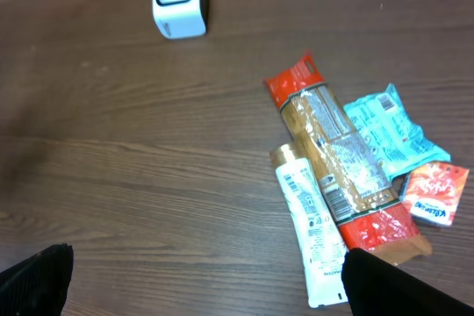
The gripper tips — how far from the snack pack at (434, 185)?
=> ~36.6 cm
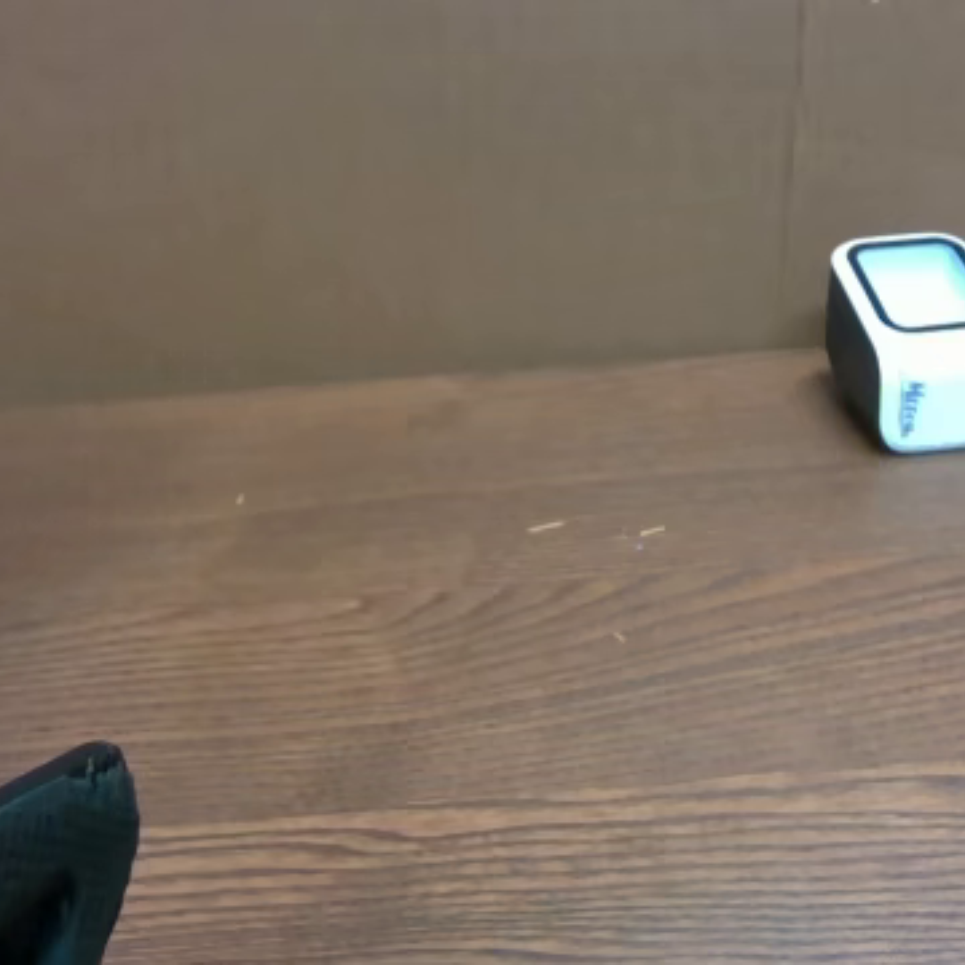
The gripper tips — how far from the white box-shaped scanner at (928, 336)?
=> ~43.3 cm
